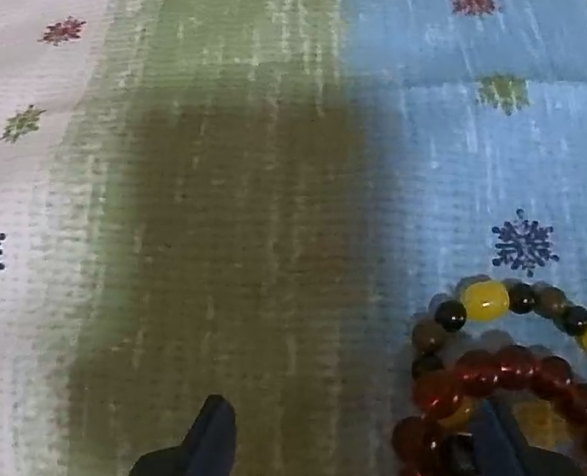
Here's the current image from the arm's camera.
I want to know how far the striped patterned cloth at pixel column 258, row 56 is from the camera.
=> ~19.5 centimeters
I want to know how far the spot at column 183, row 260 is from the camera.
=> ~16.2 centimeters
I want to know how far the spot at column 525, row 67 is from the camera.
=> ~18.2 centimeters
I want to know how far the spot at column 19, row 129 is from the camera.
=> ~19.2 centimeters
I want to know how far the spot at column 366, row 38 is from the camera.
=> ~19.5 centimeters
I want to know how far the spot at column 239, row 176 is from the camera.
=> ~17.3 centimeters
